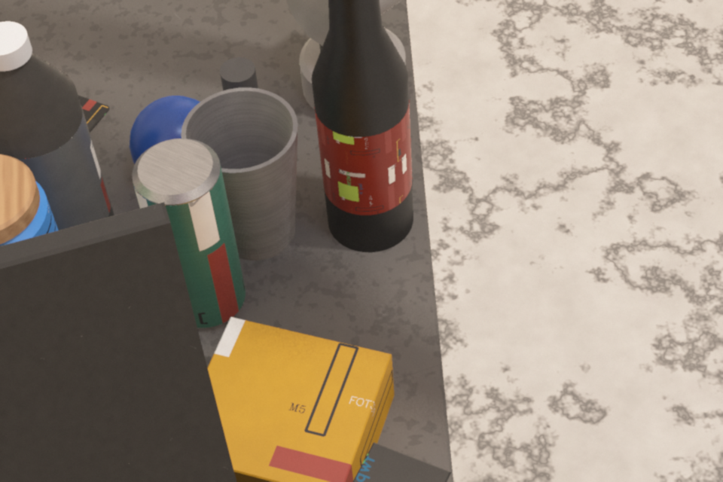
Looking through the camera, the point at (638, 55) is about 2095 mm away.
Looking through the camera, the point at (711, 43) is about 2103 mm away.
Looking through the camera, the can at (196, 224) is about 816 mm away.
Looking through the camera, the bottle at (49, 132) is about 852 mm away.
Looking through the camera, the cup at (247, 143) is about 925 mm away.
